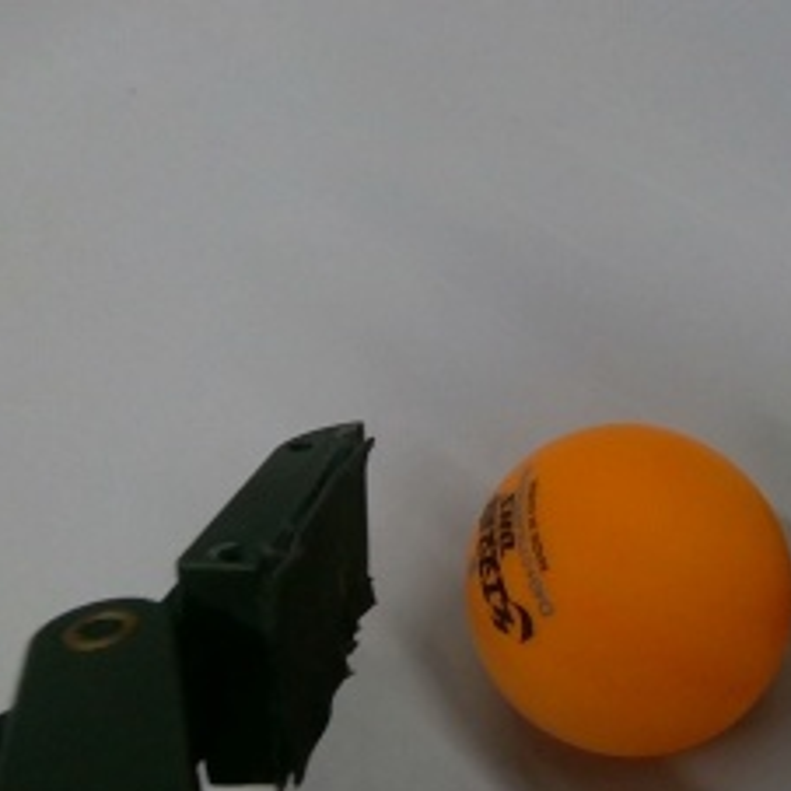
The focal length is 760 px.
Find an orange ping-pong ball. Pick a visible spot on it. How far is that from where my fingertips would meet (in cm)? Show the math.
Where the fingertips would meet: at (573, 464), depth ≈ 11.2 cm
Orange ping-pong ball: at (631, 589), depth ≈ 7.9 cm
Forward = object depth - fingertip depth = 7.9 - 11.2 = -3.3 cm
Right of the fingertips ≈ 0.3 cm
Down from the fingertips ≈ 1.1 cm
Straight-line distance = sqrt(forward^2 + right^2 + down^2) = sqrt((-3.3)^2 + 0.3^2 + 1.1^2) = 3.5 cm
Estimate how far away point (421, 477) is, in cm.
12.4
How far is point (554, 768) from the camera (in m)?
0.102
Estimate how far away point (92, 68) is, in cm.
18.5
